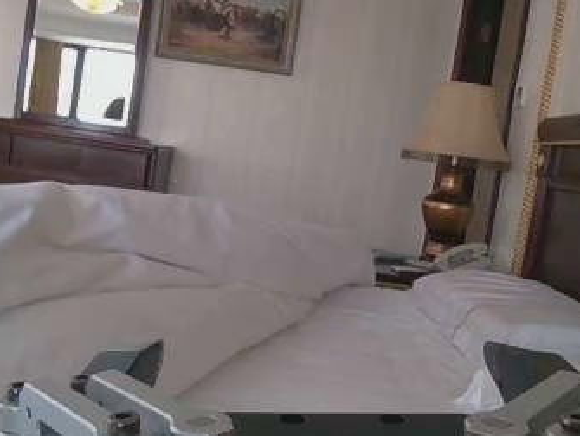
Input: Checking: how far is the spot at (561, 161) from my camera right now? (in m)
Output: around 2.058 metres
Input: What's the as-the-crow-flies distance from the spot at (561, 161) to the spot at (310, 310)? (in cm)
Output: around 96.3 centimetres
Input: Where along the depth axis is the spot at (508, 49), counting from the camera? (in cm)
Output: around 281.9 centimetres
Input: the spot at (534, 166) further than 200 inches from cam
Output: no
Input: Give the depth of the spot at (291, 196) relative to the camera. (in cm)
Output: around 393.1 centimetres
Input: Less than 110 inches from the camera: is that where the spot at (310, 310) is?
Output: yes
